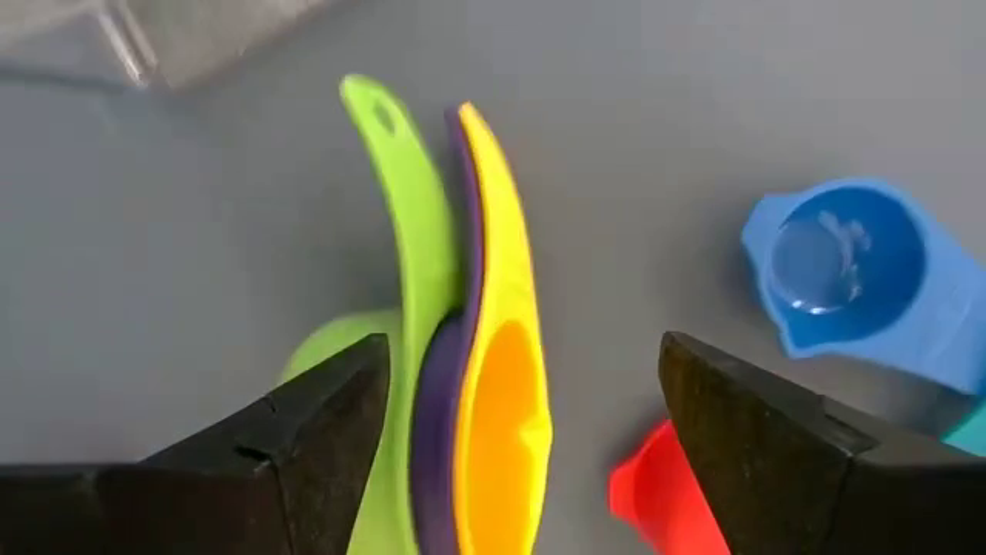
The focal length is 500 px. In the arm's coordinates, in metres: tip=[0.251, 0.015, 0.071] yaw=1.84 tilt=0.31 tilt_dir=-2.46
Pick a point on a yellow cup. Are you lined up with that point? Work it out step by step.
Yellow cup: pixel (501, 370)
Where the gripper would land: (549, 311)
Offset right in the image: about -0.012 m
Offset up in the image: about -0.010 m
Image right, in the arm's axes = (cos(yaw), sin(yaw)) = (cos(1.84), sin(1.84)) = (-0.266, 0.964)
Image up, in the arm's axes = (-sin(yaw), cos(yaw)) = (-0.964, -0.266)
Move = offset right * image right + offset up * image up = -0.012 * (-0.266, 0.964) + (-0.010) * (-0.964, -0.266) = (0.013, -0.009) m
Target = tip + move = (0.251, 0.015) + (0.013, -0.009) = (0.264, 0.006) m
Length of the move = sqrt(0.013^2 + (-0.009)^2) = 0.016 m
Lined up (within 0.02 m)? 0.016 < 0.02, so yes
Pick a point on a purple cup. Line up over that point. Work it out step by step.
Purple cup: pixel (469, 313)
Where the gripper would land: (549, 311)
Offset right in the image: about -0.020 m
Offset up in the image: about 0.008 m
Image right, in the arm's axes = (cos(yaw), sin(yaw)) = (cos(1.84), sin(1.84)) = (-0.266, 0.964)
Image up, in the arm's axes = (-sin(yaw), cos(yaw)) = (-0.964, -0.266)
Move = offset right * image right + offset up * image up = -0.020 * (-0.266, 0.964) + 0.008 * (-0.964, -0.266) = (-0.002, -0.021) m
Target = tip + move = (0.251, 0.015) + (-0.002, -0.021) = (0.249, -0.006) m
Length of the move = sqrt((-0.002)^2 + (-0.021)^2) = 0.021 m
Lined up already (within 0.02 m)? 0.021 >= 0.02, so no
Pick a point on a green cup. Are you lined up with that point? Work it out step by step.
Green cup: pixel (410, 293)
Where the gripper would land: (549, 311)
Offset right in the image: about -0.034 m
Offset up in the image: about 0.013 m
Image right, in the arm's axes = (cos(yaw), sin(yaw)) = (cos(1.84), sin(1.84)) = (-0.266, 0.964)
Image up, in the arm's axes = (-sin(yaw), cos(yaw)) = (-0.964, -0.266)
Move = offset right * image right + offset up * image up = -0.034 * (-0.266, 0.964) + 0.013 * (-0.964, -0.266) = (-0.003, -0.036) m
Target = tip + move = (0.251, 0.015) + (-0.003, -0.036) = (0.248, -0.021) m
Length of the move = sqrt((-0.003)^2 + (-0.036)^2) = 0.036 m
Lined up (within 0.02 m)? 0.036 >= 0.02, so no
